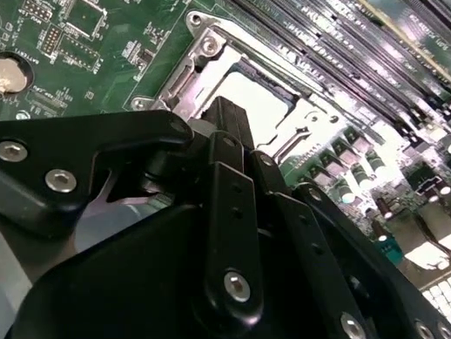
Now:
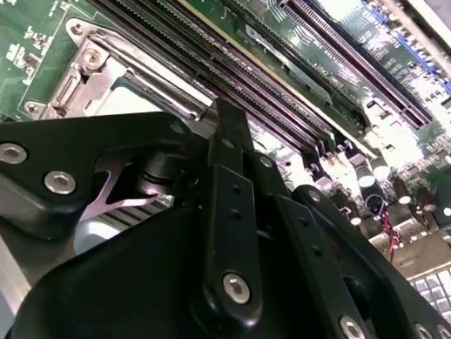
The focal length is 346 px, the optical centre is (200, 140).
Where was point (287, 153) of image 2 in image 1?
[378, 129]
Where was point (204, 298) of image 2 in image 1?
on the gripper
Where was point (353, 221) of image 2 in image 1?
[442, 191]
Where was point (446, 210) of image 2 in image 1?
out of view
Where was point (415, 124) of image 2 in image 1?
out of view
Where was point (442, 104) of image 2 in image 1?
out of view
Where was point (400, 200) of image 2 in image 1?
out of view
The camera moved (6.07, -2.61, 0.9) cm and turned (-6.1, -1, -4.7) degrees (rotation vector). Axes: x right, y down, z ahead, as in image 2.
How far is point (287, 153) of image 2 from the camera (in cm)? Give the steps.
In image 1: (378, 129)
Lens distortion: small
With the camera's turn undone = (378, 129) rotated by (6.1, 1, 4.7) degrees = (389, 107)
Disparity in x = 389 - 287 = 102 px
Pixels from centre = 389 - 200 = 189 px
Depth = (focal length * move right - pixels from centre * move ahead) / disparity = (346 * 6.07 - 189 * 0.9) / 102 = (2100.22 - 170.1) / 102 = 1930.12 / 102 = 18.9 cm
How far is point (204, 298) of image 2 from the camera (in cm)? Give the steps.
In image 1: it moves with the camera, so can't triangulate
Estimated depth: about 6.2 cm
